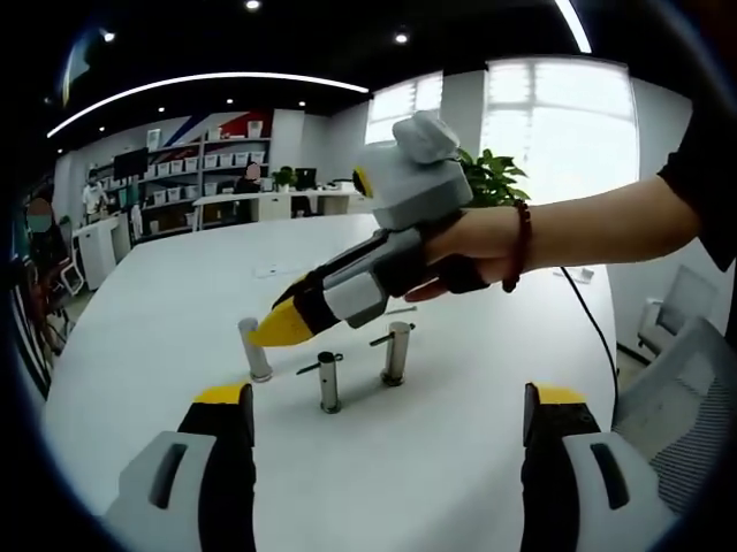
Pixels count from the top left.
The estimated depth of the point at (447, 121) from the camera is 265 cm.
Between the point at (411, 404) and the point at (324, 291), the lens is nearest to the point at (324, 291).
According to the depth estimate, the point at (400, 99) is 337 cm from the camera.
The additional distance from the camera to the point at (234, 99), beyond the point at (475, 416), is 335 cm.
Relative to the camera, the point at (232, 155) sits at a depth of 387 cm.
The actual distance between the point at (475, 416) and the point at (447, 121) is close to 341 cm.
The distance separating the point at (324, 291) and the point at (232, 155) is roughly 550 cm.
